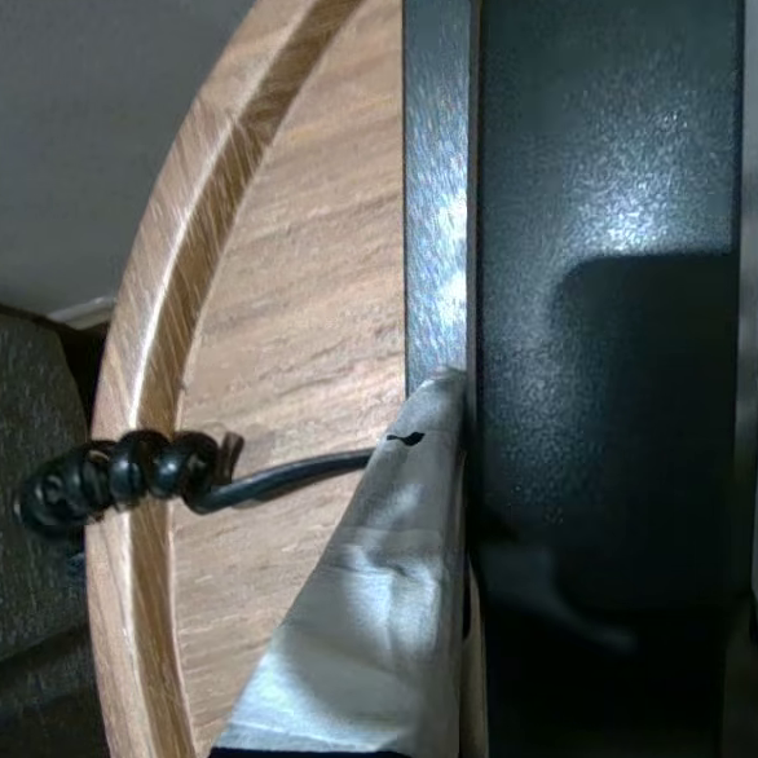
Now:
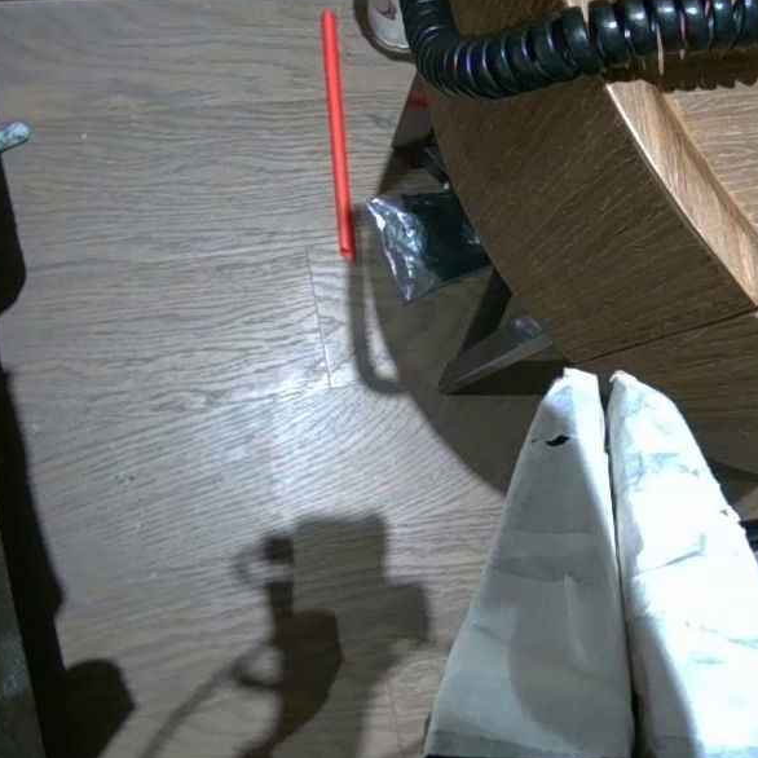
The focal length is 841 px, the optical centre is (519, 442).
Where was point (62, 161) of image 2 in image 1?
hidden
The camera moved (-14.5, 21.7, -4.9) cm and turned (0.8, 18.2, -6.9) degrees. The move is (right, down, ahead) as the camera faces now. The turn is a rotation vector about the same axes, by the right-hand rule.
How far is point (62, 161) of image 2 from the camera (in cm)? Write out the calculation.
Same point in image 1: hidden, so can't triangulate
Depth by eye ≈ 73.9 cm
